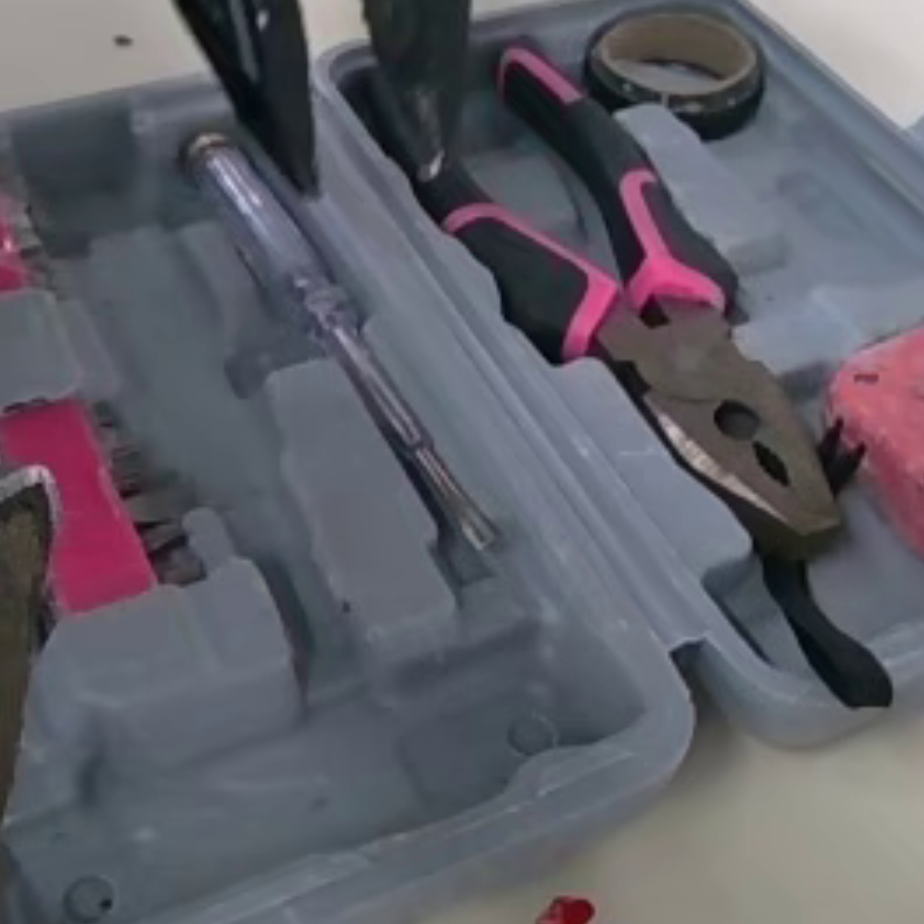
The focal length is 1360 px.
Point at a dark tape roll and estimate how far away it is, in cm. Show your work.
Position in the image: (628, 57)
Edge pixels: (596, 38), (762, 94)
Span in the image = √((762 - 596)² + (94 - 38)²) = 175 px
Real span ≈ 4.3 cm
Distance from the camera = focal length × real span / span in the image = 1360 × 4.3 / 175 = 33.4 cm
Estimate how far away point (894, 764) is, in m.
0.217
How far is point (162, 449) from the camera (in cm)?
25.0
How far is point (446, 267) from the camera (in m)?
0.270
